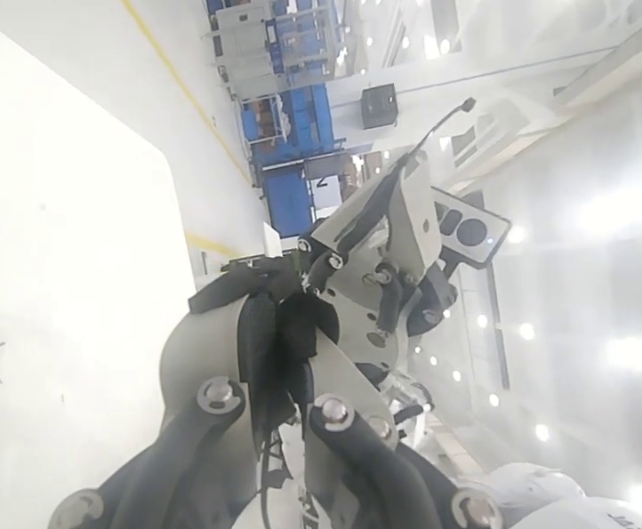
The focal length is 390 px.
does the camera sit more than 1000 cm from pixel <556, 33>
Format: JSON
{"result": false}

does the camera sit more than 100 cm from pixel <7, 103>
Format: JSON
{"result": false}

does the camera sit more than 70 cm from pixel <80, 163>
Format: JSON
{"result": false}

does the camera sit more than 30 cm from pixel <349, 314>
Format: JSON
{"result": false}

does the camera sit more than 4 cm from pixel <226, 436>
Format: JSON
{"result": true}

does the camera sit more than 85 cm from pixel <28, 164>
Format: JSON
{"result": false}

